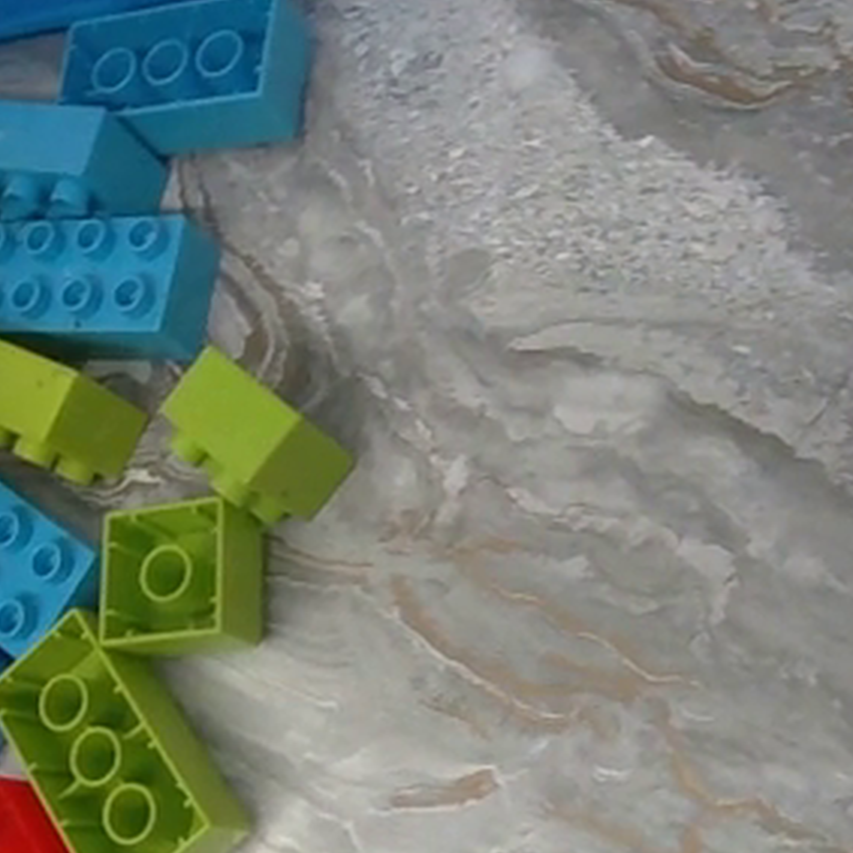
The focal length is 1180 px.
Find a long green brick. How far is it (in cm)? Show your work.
Position in the image: (122, 776)
Opposite edges: (46, 803), (183, 716)
Apparent span = sqrt((183 - 46)**2 + (803 - 716)**2) = 162 px
Real span ~ 3.6 cm
Distance from the camera = focal length * real span / apparent span = 1180 * 3.6 / 162 = 26.2 cm
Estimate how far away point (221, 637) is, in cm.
26.0
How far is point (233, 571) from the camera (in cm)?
26.3
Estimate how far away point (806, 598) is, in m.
0.236
